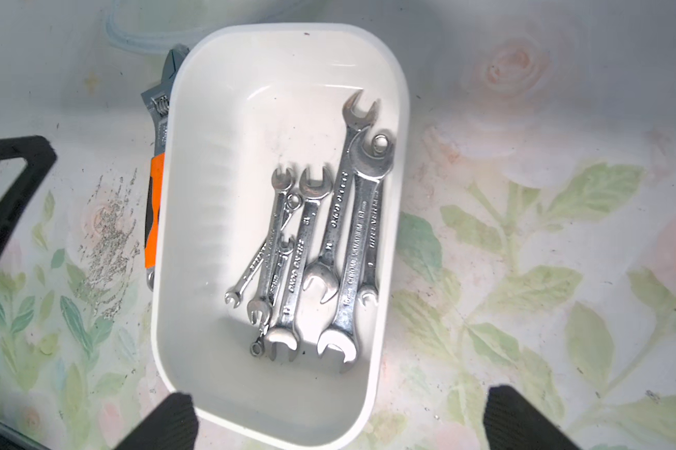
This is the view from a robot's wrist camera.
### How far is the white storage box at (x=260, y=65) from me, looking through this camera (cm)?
approx. 27.0 centimeters

